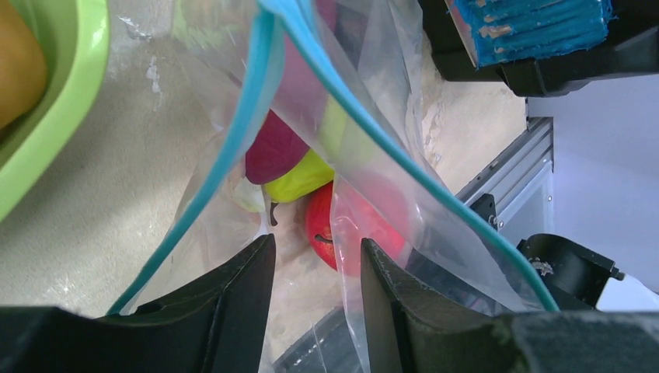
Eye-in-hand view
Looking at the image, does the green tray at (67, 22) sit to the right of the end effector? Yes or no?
No
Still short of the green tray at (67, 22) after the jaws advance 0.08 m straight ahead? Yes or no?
No
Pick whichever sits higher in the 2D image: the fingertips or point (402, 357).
The fingertips
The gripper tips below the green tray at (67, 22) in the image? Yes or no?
Yes
